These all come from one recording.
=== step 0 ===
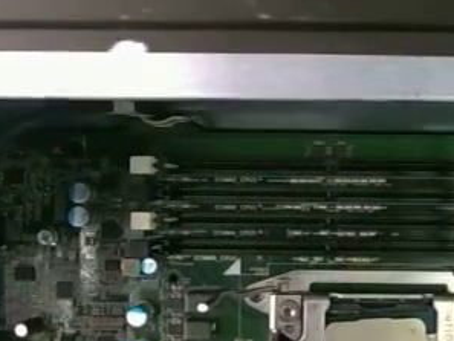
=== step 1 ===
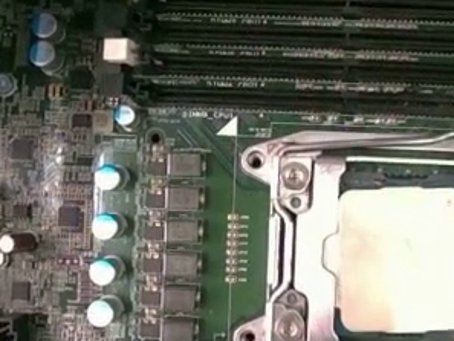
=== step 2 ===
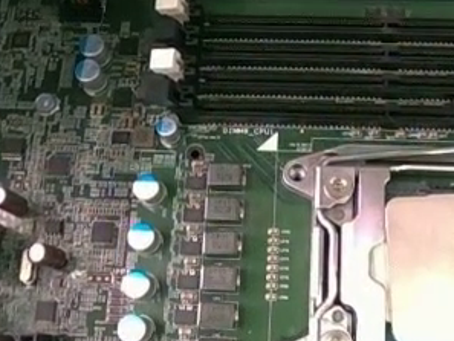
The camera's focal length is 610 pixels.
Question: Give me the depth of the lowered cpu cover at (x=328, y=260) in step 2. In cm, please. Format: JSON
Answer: {"result_cm": 17.4}

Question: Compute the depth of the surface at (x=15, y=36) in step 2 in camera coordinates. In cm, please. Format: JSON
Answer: {"result_cm": 21.2}

